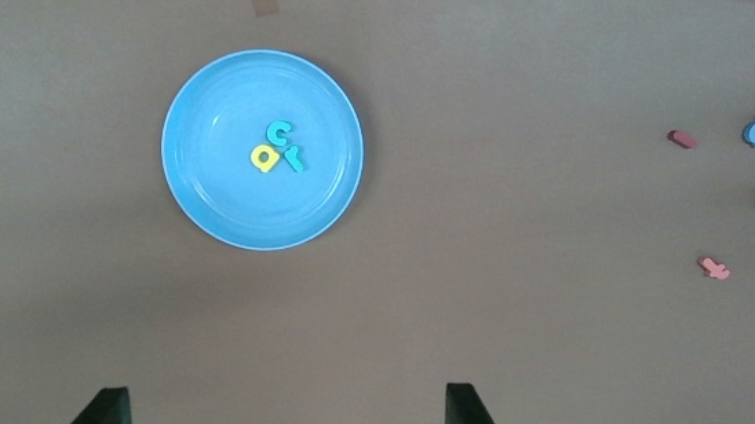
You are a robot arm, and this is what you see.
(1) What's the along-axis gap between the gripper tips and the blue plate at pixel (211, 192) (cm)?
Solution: ~38.8 cm
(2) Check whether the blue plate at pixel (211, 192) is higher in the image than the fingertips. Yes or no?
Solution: Yes
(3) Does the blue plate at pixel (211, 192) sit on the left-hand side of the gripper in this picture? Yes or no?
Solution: Yes
